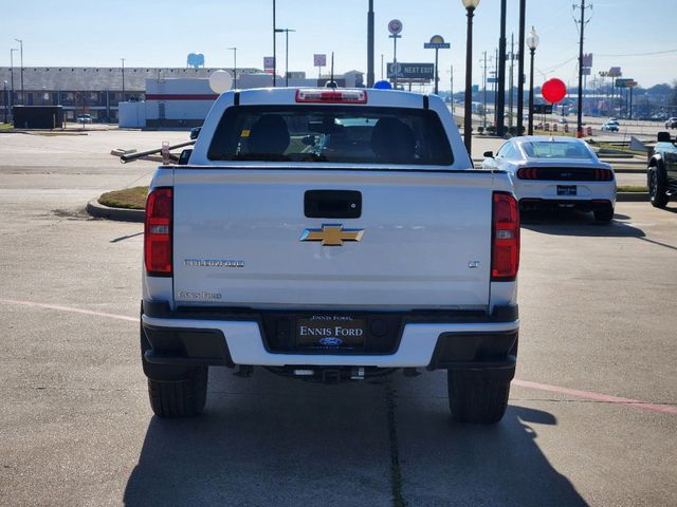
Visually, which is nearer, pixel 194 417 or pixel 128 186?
pixel 194 417

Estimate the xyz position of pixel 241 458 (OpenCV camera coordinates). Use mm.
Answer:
(-514, 1092, 5371)

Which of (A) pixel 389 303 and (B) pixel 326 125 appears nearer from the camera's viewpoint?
(A) pixel 389 303

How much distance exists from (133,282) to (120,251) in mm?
2401

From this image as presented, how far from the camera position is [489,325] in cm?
517

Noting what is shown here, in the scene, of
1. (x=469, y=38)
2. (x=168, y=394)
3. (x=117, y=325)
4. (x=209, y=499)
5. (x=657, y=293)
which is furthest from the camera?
(x=469, y=38)

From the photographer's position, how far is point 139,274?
11430 mm

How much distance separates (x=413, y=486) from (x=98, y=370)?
3.02 metres

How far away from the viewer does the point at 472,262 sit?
5.16 metres

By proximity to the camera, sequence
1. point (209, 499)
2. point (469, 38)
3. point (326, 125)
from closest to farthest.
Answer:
1. point (209, 499)
2. point (326, 125)
3. point (469, 38)

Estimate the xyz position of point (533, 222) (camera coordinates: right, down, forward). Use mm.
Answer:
(3472, -555, 18000)

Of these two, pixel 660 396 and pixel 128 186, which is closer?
pixel 660 396

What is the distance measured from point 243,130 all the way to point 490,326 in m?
2.83

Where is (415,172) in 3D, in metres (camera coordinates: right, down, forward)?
(0.39, -0.41, 5.09)

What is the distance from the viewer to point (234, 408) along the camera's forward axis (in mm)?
6352

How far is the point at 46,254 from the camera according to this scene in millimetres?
12922

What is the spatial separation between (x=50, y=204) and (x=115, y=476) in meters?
14.9

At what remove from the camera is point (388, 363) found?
5.16 metres

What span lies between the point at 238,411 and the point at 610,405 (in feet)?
7.85

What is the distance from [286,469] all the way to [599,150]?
40389 millimetres

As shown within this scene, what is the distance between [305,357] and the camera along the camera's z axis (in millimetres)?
5191

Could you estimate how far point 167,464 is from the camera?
5270 millimetres

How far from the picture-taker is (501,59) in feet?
175
